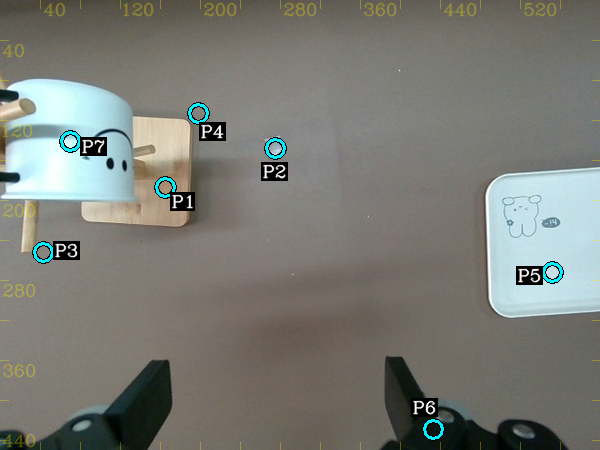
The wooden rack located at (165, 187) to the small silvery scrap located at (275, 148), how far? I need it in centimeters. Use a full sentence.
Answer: The distance separating the wooden rack located at (165, 187) and the small silvery scrap located at (275, 148) is roughly 17.5 cm.
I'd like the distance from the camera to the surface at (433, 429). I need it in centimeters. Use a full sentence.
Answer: The camera's distance to the surface at (433, 429) comes out to 9.8 cm.
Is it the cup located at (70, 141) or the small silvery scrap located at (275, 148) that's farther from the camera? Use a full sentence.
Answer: Measured from the camera, the farther of the cup located at (70, 141) and the small silvery scrap located at (275, 148) is the small silvery scrap.
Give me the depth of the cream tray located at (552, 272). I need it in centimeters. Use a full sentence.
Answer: Measured from the camera, the cream tray located at (552, 272) is 55.5 cm away.
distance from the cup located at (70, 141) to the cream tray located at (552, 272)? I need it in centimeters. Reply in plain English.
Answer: Straight-line distance, the cup located at (70, 141) to the cream tray located at (552, 272): 64.1 cm.
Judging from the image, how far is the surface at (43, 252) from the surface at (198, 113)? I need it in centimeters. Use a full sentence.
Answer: The segment joining the surface at (43, 252) and the surface at (198, 113) has a length of 32.4 cm.
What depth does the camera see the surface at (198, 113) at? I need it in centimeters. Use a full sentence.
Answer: Along the camera's viewing axis, the surface at (198, 113) is 54.2 cm out.
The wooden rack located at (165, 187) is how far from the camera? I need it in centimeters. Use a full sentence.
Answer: The camera's distance to the wooden rack located at (165, 187) comes out to 54.4 cm.
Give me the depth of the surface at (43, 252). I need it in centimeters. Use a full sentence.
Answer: Judging by eye, the surface at (43, 252) is 55.9 cm from the camera.
